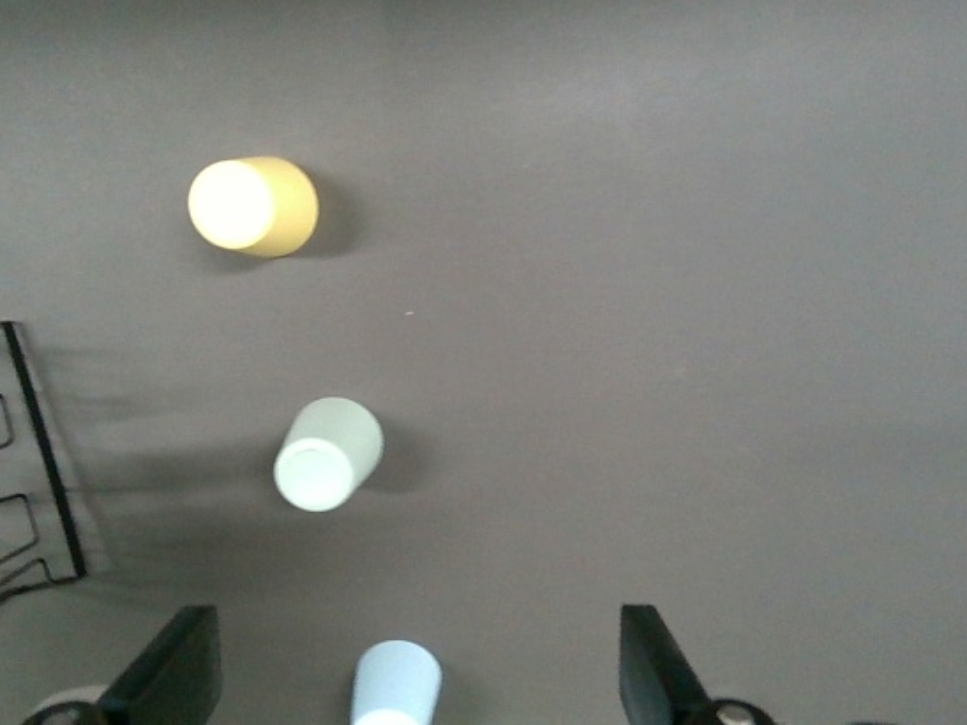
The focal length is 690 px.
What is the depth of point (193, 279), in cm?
54.3
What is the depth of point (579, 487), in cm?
57.7
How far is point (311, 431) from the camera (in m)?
0.503
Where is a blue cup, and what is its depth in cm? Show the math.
Position in the image: (396, 706)
Edge pixels: (351, 697), (434, 714)
Size in the image = √((434 - 351)² + (714 - 697)²) = 85 px
Actual size ≈ 7.1 cm
Distance = focal length × actual size / size in the image = 690 × 7.1 / 85 = 57.6 cm
